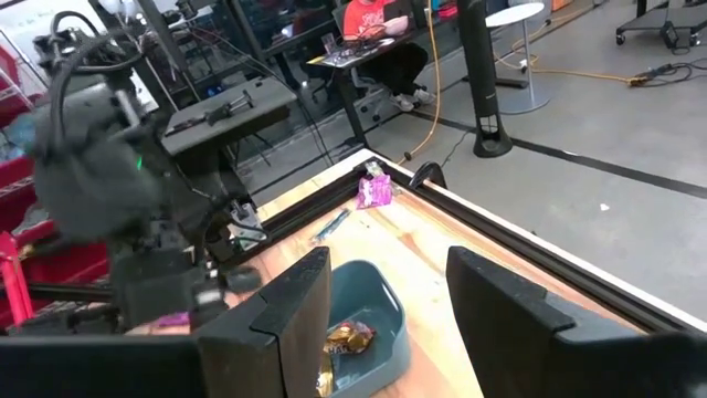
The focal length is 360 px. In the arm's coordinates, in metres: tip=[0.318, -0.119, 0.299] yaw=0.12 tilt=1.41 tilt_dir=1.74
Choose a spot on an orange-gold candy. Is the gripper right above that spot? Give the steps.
Orange-gold candy: pixel (349, 338)
Where the gripper would land: below the image
Gap right in the image ≈ -0.121 m
Gap up in the image ≈ 0.212 m
Image right, in the arm's axes = (cos(yaw), sin(yaw)) = (cos(0.12), sin(0.12)) = (0.993, 0.120)
Image up, in the arm's axes = (-sin(yaw), cos(yaw)) = (-0.120, 0.993)
Move = gap right × image right + gap up × image up = -0.121 × (0.993, 0.120) + 0.212 × (-0.120, 0.993) = (-0.146, 0.196) m
Goal = tip + move = (0.318, -0.119) + (-0.146, 0.196) = (0.172, 0.077) m
Length of the move = √((-0.146)² + 0.196²) = 0.244 m
Lined up (within 0.02 m)? 0.244 ≥ 0.02, so no
